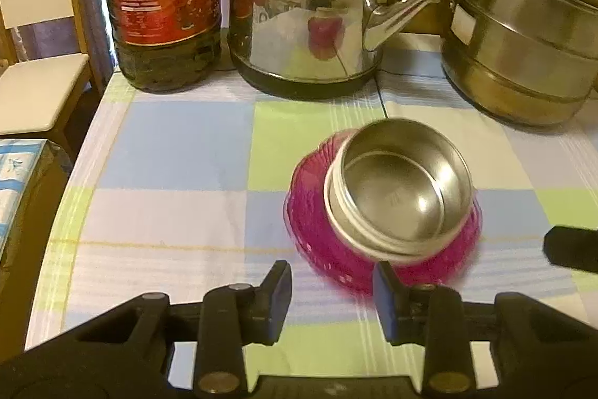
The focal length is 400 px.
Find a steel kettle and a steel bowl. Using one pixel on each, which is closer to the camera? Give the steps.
Steel kettle: at (316, 4), depth ≈ 43.2 cm
Steel bowl: at (404, 181), depth ≈ 35.4 cm
Comparison: 35.4 < 43.2
Answer: steel bowl
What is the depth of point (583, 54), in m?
0.41
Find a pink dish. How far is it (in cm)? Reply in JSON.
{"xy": [328, 255], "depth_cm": 32.6}
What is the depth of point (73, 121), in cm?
116.3
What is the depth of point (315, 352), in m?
0.31
